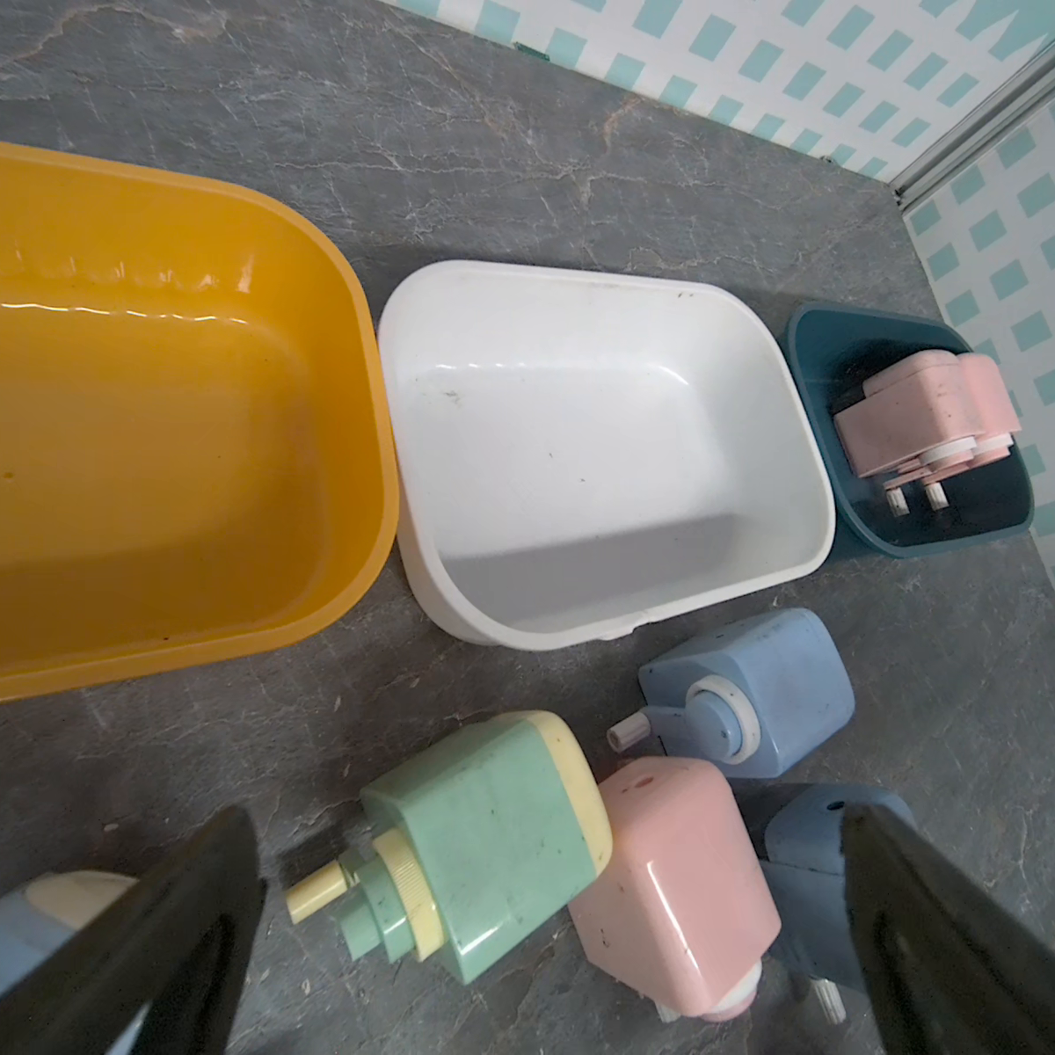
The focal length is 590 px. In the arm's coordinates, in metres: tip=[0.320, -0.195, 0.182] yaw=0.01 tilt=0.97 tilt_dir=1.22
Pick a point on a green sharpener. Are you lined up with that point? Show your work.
Green sharpener: pixel (493, 841)
Going straight down, the gripper lands at: (390, 820)
Error right in the image ~ 0.030 m
Error up in the image ~ -0.006 m
Image right, in the arm's axes = (cos(yaw), sin(yaw)) = (cos(0.01), sin(0.01)) = (1.000, 0.010)
Image up, in the arm's axes = (-sin(yaw), cos(yaw)) = (-0.010, 1.000)
Move = error right * image right + error up * image up = 0.030 * (1.000, 0.010) + (-0.006) * (-0.010, 1.000) = (0.030, -0.006) m
New position = tip + move = (0.320, -0.195) + (0.030, -0.006) = (0.350, -0.201) m
Distance to move = sqrt(0.030**2 + (-0.006)**2) = 0.031 m
Lined up (within 0.02 m)? 0.031 >= 0.02, so no
